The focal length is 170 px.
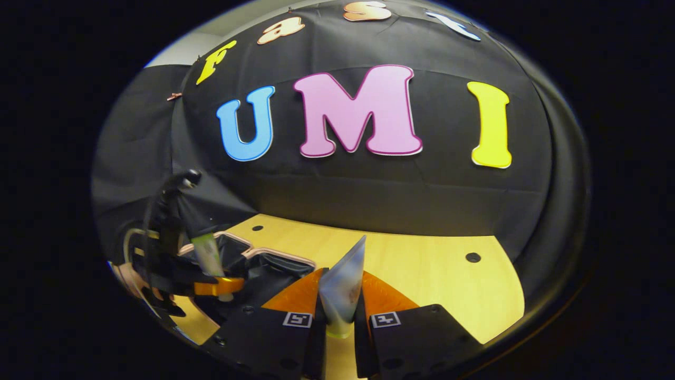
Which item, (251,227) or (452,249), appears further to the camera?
(251,227)

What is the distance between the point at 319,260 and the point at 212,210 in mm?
692

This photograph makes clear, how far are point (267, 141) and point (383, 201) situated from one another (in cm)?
46.3

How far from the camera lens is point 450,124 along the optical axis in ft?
1.155

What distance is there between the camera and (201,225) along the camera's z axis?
735 millimetres

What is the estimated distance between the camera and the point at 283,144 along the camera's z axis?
53.5cm

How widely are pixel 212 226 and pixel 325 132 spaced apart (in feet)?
2.803

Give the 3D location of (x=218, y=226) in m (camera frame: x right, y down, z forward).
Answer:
(-0.680, 0.204, 0.772)

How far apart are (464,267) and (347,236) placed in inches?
16.89

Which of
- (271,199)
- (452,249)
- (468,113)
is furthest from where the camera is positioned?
(271,199)

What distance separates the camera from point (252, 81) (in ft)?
1.454

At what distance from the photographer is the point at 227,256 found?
40.4 cm

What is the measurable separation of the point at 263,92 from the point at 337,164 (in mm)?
408

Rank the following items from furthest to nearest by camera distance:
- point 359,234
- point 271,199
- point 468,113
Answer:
1. point 271,199
2. point 359,234
3. point 468,113

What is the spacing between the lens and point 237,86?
455 millimetres

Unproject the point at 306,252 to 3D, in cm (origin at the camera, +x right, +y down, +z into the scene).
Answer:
(-10.8, 21.7, 53.3)

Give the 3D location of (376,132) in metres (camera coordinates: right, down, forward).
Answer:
(0.104, -0.196, 0.429)

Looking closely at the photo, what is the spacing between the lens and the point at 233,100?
48.9 centimetres

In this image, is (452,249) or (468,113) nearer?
(468,113)

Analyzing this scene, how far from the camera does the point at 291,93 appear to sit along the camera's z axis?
44.2 centimetres

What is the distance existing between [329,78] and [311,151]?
0.898 feet

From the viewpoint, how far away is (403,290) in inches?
12.87
